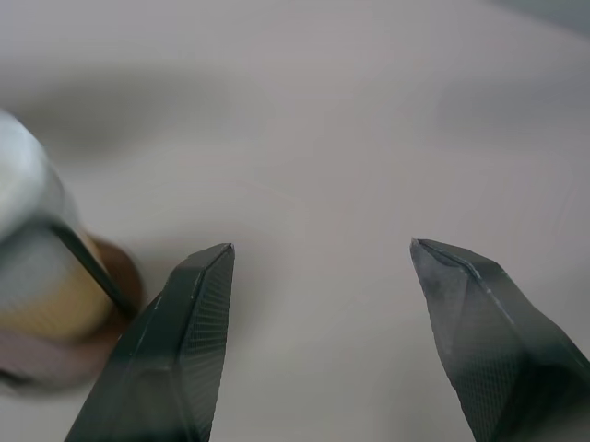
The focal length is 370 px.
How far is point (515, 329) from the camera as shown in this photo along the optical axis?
6.1 centimetres

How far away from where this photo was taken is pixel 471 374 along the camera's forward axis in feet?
0.235

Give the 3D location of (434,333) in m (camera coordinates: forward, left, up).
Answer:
(0.087, -0.035, -0.027)

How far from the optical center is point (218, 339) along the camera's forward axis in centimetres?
8.1

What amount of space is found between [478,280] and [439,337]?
22 mm

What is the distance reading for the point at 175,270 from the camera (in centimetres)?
7.5

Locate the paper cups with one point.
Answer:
[28, 267]

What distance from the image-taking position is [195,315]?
0.067 metres

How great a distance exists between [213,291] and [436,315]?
5.2cm

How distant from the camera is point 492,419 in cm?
6.6

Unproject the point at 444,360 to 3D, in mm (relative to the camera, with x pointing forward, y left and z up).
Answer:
(83, -35, -32)

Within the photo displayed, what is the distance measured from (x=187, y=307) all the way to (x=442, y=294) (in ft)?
0.184

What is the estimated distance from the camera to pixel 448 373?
0.081m

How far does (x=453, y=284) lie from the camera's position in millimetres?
78
